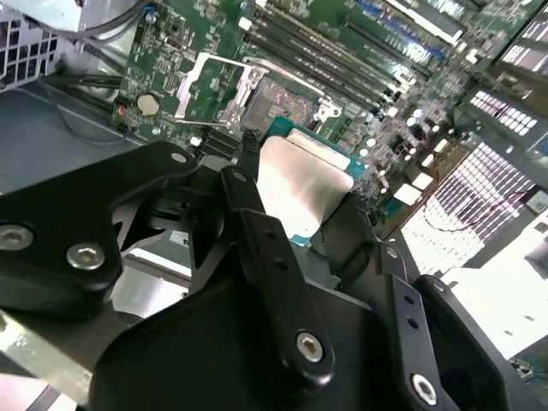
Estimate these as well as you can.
farther one between the surface at (274,147) and the surface at (229,250)	surface at (274,147)
farther one between the surface at (348,392) and the surface at (40,20)	surface at (40,20)
farther one between the surface at (223,194) and the surface at (229,369)	surface at (223,194)
